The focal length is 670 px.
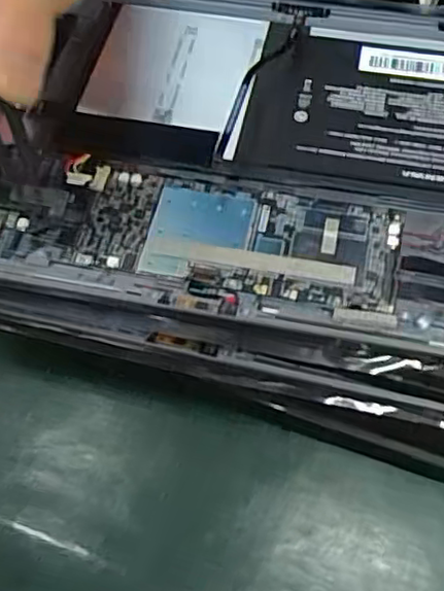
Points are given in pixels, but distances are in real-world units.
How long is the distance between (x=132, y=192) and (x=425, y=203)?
4.61 inches

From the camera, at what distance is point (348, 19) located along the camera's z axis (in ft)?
0.998

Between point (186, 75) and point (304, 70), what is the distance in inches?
2.09

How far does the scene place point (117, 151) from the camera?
0.278 metres

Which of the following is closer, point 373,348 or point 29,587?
point 373,348

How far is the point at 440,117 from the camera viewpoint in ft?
0.904

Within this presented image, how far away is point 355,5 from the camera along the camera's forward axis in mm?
306

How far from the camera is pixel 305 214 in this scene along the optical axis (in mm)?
260

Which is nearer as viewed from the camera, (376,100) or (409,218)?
(409,218)

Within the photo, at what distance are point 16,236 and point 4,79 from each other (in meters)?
0.071

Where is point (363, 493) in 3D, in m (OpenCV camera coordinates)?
(0.061, 0.085, 0.297)

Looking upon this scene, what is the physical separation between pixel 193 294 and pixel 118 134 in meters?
0.083

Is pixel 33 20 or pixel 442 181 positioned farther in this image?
pixel 442 181

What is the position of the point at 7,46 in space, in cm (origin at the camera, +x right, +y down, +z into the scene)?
(-6.9, -8.0, 21.1)

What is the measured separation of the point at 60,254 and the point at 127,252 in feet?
0.084

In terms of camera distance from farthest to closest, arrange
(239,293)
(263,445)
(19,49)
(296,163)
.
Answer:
(263,445) > (296,163) > (239,293) > (19,49)

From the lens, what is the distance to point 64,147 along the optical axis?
27.9cm

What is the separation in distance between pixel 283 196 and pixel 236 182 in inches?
0.80

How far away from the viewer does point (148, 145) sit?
0.277 meters

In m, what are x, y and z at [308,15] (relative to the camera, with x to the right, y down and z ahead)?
(0.041, -0.134, 0.308)

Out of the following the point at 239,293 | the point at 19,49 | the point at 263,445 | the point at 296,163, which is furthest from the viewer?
the point at 263,445

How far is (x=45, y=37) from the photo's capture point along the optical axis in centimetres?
22.2

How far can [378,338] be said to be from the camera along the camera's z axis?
0.763 ft
